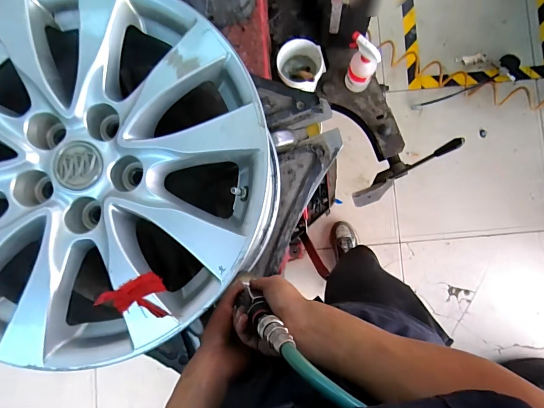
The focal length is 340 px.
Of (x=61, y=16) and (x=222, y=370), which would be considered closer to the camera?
(x=222, y=370)

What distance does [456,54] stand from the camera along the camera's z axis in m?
1.295

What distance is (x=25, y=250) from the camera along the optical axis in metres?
0.473

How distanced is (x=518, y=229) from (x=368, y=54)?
96.2 centimetres

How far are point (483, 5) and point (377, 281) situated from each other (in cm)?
130.1

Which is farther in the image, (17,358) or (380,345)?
(17,358)

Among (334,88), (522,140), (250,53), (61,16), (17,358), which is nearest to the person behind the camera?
(17,358)

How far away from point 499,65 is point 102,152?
141.3 cm

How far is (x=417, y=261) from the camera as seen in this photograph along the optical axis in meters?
1.316

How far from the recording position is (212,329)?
0.439 metres

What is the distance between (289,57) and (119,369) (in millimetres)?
1381

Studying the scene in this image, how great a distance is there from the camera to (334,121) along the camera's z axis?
1336 millimetres

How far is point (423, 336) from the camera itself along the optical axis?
41.6cm

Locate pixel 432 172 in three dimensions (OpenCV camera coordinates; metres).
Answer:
(0.620, -0.120, 1.288)

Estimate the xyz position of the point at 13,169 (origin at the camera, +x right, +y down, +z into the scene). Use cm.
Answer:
(-31.2, -4.3, 44.0)

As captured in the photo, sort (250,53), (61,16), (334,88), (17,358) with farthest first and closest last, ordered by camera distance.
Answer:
1. (334,88)
2. (250,53)
3. (61,16)
4. (17,358)

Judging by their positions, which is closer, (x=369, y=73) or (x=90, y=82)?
(x=90, y=82)

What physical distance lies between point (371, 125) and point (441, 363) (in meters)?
0.856

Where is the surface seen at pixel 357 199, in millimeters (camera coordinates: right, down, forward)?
(298, -15, 1171)

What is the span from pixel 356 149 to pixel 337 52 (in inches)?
15.97

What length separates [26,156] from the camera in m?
0.445

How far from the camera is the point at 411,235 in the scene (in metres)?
1.321

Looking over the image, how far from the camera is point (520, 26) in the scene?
4.109 feet
